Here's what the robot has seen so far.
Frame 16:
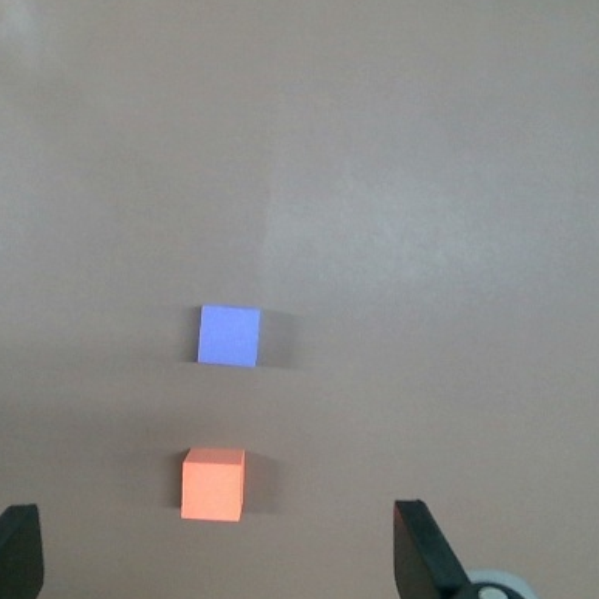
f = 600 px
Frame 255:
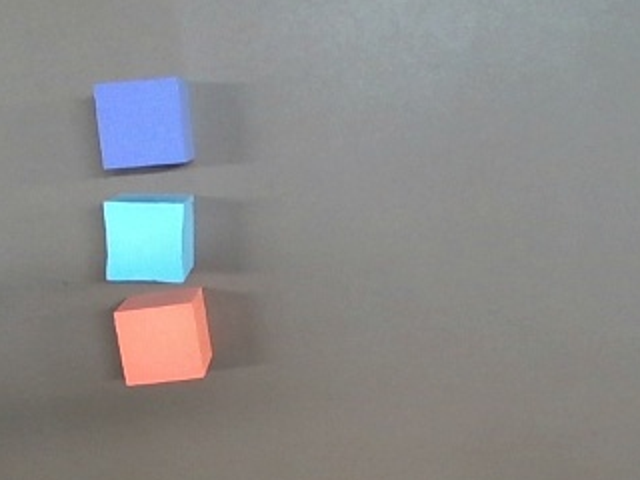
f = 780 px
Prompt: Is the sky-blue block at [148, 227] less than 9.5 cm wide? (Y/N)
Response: Y

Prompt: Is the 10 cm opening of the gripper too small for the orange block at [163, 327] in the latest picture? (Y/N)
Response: N

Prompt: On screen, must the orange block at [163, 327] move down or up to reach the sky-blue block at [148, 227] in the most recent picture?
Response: up

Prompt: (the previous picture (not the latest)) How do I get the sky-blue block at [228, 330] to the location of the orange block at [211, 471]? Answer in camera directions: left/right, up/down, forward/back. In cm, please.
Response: left by 1.8 / down by 14.9 / forward by 0.9

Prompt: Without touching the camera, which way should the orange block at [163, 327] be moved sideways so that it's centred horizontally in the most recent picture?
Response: right

